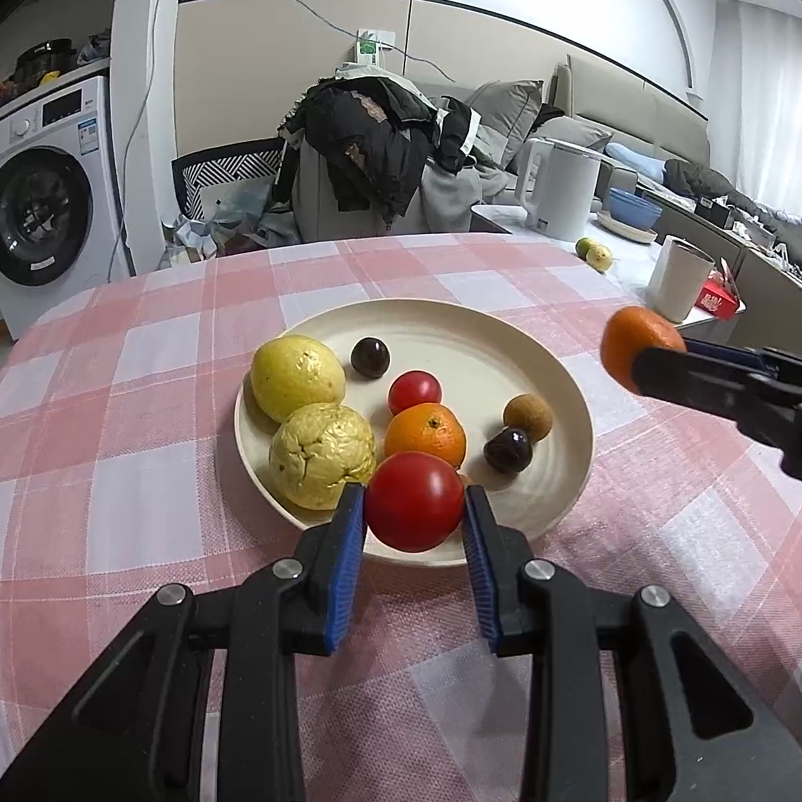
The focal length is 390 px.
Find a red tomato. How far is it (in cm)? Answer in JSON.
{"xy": [415, 492], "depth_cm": 11.5}
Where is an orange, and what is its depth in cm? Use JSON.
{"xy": [425, 426], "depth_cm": 21.4}
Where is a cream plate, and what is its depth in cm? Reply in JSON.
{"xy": [482, 361], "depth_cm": 31.9}
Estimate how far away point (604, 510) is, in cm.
22.7
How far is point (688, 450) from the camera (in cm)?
27.1
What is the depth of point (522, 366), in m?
0.305
